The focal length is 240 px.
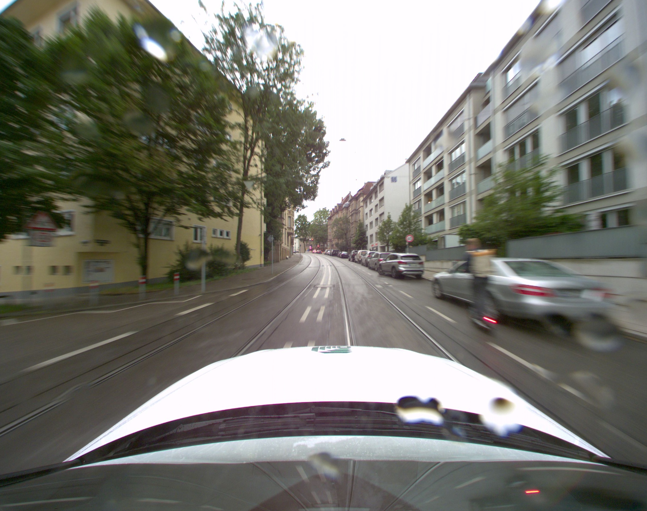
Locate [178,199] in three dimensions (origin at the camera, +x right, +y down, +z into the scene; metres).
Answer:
(-8.91, -3.19, 14.38)

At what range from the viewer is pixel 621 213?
11995mm

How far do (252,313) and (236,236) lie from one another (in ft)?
57.4

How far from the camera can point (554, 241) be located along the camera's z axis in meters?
8.78

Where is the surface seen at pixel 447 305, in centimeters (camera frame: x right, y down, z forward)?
(350, 149, 711)

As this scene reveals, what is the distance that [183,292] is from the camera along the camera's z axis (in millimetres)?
11119

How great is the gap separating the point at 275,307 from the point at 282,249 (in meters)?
36.6

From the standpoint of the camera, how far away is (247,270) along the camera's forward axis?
19957 mm

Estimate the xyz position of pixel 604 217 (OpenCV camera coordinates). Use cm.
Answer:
(1370, -180, 1198)

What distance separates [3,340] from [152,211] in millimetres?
9552

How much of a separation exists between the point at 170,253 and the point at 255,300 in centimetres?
1173

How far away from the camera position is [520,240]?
10.3 m

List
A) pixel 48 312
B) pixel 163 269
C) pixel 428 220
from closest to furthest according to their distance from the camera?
pixel 48 312
pixel 163 269
pixel 428 220

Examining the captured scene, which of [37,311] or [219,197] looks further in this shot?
[219,197]

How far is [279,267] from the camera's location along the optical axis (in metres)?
25.8

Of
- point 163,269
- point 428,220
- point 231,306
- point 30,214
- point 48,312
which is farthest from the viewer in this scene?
point 428,220

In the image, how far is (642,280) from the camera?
6237 millimetres

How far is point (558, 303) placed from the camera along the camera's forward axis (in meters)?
4.56

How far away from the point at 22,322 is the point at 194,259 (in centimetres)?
738

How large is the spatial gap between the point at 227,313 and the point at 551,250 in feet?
37.1

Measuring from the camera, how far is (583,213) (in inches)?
462

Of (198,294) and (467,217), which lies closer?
(198,294)

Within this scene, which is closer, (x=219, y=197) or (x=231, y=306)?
(x=231, y=306)
